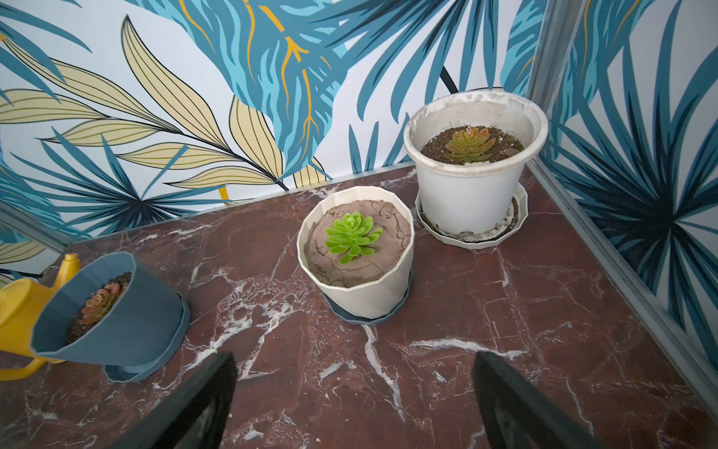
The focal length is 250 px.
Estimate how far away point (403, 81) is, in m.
0.45
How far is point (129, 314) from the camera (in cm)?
32.7
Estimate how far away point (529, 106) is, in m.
0.32
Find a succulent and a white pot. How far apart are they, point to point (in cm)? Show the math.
Succulent: pixel (350, 237), depth: about 29.3 cm
White pot: pixel (467, 194), depth: about 32.0 cm
Gap in the image plane: about 15.7 cm
Depth gap = 32.0 - 29.3 = 2.7 cm
Distance = sqrt(gap in the image plane^2 + depth gap^2) = sqrt(15.7^2 + 2.7^2) = 15.9 cm
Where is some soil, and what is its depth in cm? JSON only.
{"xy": [507, 144], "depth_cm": 35.0}
